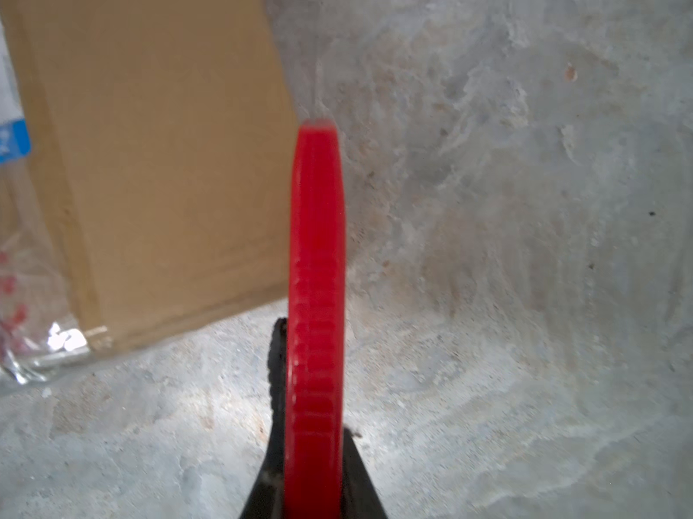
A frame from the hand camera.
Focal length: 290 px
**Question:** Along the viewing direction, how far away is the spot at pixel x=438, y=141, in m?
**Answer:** 0.220 m.

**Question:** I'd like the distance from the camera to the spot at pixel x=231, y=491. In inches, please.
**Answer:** 7.8 in from the camera.

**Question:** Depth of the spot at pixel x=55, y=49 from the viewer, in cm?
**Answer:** About 8.3 cm from the camera.

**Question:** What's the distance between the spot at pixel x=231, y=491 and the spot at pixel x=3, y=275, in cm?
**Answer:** Looks like 20.1 cm.

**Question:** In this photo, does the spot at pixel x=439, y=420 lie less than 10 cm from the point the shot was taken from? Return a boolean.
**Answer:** False

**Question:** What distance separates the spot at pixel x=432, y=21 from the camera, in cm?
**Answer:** It's roughly 22.6 cm from the lens.

